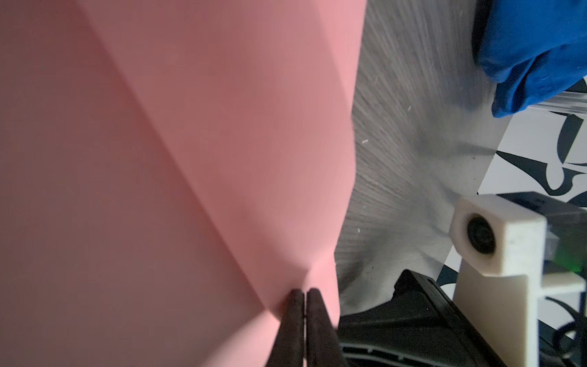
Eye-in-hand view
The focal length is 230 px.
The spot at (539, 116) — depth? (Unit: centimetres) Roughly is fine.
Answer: Around 56 centimetres.
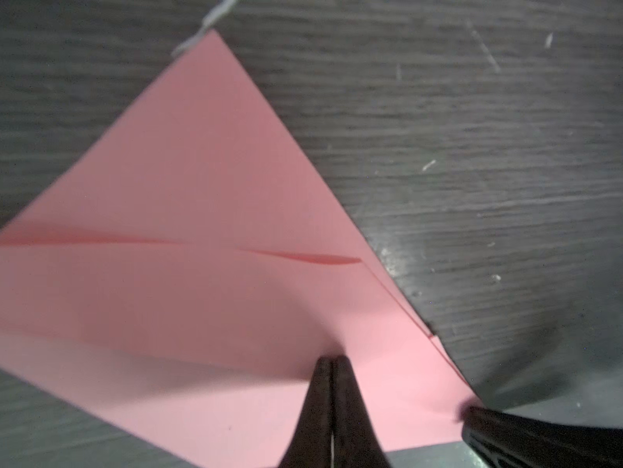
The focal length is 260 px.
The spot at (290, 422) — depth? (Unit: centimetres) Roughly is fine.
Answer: Around 11 centimetres.
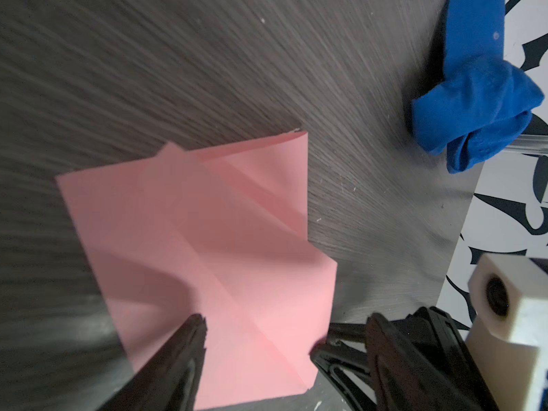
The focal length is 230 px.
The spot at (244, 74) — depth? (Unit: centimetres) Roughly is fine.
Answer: Around 9 centimetres.
